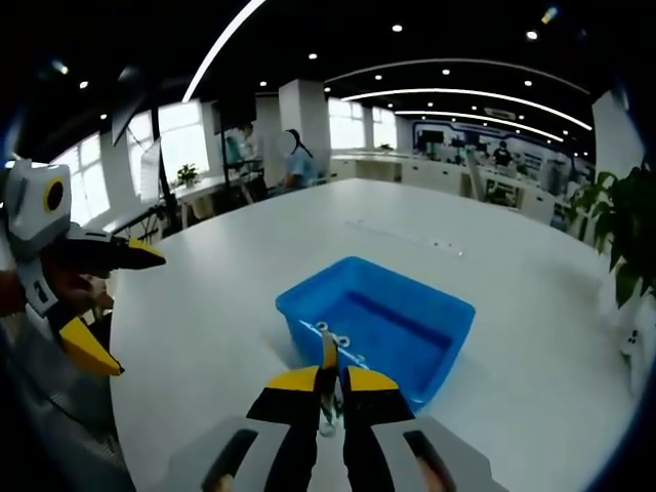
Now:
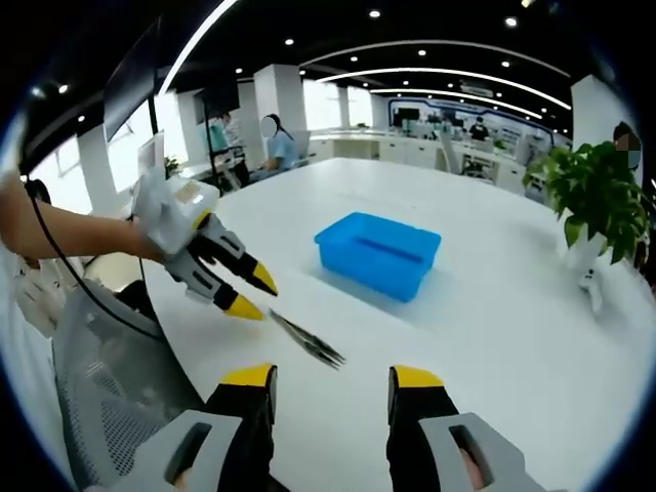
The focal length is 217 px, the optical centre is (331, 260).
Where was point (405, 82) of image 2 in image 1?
[429, 104]
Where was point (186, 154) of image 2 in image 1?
[207, 163]
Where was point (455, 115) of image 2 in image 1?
[479, 139]
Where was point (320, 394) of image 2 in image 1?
out of view
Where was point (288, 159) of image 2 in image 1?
[306, 177]
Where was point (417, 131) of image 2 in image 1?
[441, 155]
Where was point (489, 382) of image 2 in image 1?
out of view
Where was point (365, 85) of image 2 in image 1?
[390, 106]
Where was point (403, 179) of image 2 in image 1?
[425, 207]
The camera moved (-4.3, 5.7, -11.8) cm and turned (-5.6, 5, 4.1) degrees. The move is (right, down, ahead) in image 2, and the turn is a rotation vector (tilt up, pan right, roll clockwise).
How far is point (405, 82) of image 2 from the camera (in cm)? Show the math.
Match in image 1: (429, 104)
Lens distortion: too large to triangulate
Depth ~ 397.4 cm
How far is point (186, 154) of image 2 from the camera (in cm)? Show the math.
Match in image 1: (207, 163)
Lens distortion: too large to triangulate
Depth ~ 322.9 cm
